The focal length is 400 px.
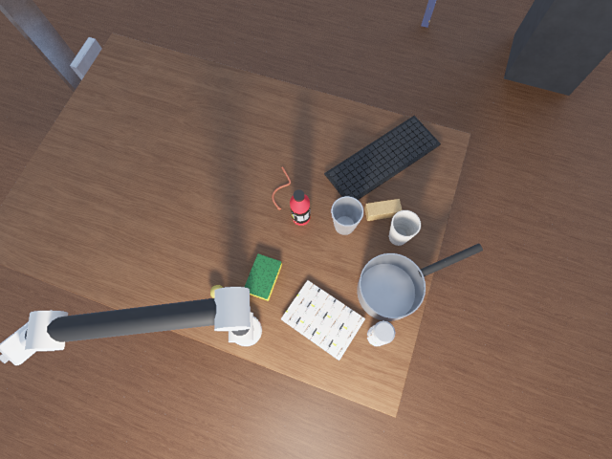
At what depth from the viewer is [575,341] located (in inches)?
66.91

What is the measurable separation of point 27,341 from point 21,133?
6.090 feet

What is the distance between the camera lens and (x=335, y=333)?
1075 mm

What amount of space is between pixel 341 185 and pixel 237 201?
0.322 meters

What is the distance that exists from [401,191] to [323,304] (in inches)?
16.56

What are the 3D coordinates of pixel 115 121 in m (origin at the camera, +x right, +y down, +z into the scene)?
(-0.636, -0.359, 1.330)

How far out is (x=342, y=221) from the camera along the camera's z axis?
3.903 feet

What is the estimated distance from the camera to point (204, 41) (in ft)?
7.488

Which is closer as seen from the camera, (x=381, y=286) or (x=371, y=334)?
(x=371, y=334)

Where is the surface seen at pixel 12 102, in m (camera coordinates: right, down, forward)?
(-1.603, -0.693, 2.181)

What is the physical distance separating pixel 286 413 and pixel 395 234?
0.986 meters

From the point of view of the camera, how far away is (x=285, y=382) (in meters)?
1.679

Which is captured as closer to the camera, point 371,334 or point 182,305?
point 182,305

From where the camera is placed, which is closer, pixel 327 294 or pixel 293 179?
pixel 327 294

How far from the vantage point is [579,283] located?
1.779 meters

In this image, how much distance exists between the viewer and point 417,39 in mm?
2244

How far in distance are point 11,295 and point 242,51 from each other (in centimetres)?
169.8

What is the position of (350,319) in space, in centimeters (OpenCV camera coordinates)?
(12.1, 24.6, 108.5)

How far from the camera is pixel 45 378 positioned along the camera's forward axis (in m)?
1.711

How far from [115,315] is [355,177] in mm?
771

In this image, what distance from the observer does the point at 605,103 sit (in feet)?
6.809

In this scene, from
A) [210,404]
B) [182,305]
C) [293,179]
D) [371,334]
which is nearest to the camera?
[182,305]

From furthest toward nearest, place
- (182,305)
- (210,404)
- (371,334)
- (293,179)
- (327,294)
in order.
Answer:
(210,404) → (293,179) → (327,294) → (371,334) → (182,305)
